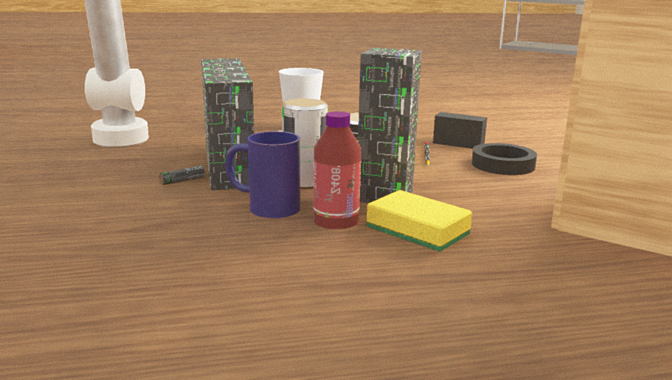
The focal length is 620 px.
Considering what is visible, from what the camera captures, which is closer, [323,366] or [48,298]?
[323,366]

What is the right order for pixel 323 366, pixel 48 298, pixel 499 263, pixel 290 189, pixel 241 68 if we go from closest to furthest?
pixel 323 366
pixel 48 298
pixel 499 263
pixel 290 189
pixel 241 68

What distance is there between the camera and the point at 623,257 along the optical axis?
0.712 m

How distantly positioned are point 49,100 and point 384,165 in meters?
0.966

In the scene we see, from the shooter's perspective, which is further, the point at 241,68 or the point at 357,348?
the point at 241,68

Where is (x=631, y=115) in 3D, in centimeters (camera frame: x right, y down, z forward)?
(33.3, -8.4, 69.8)

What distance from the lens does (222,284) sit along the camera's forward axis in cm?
63.5

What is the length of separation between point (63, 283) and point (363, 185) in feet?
1.302

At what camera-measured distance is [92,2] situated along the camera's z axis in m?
1.004

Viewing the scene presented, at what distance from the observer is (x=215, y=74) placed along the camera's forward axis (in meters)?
0.902

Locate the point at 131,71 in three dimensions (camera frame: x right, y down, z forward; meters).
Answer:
(-0.352, -0.205, 1.073)

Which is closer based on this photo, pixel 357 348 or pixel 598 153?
pixel 357 348

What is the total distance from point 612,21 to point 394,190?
33.1 cm

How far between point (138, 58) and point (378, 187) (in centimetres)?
148.7

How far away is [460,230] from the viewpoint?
2.436 ft

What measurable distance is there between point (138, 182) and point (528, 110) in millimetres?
911

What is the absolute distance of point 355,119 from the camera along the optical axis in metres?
1.165

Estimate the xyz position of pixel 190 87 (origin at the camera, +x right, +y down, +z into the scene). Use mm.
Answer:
(-378, -267, 1614)

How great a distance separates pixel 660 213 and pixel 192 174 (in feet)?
2.056

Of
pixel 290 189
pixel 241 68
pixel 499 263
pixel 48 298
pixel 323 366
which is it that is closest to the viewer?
pixel 323 366

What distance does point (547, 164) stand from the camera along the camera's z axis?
1.043m

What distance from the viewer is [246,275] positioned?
2.146 feet

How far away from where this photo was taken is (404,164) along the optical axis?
0.824 m
